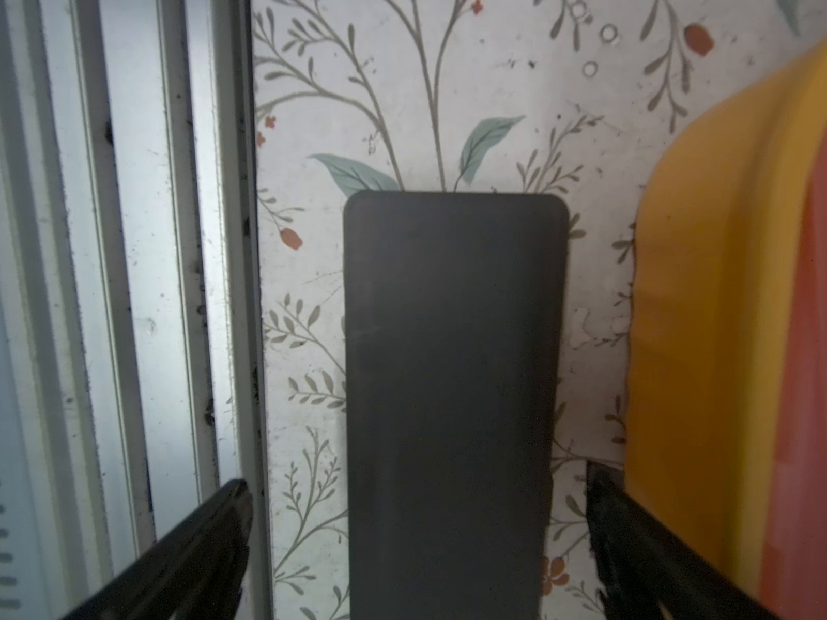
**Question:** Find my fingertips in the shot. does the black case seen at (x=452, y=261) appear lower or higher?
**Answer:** higher

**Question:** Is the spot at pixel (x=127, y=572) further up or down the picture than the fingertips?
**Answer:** down

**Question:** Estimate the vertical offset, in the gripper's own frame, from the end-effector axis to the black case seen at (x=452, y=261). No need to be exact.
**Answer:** up by 51 millimetres

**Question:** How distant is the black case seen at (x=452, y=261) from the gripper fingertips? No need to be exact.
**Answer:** 65 millimetres

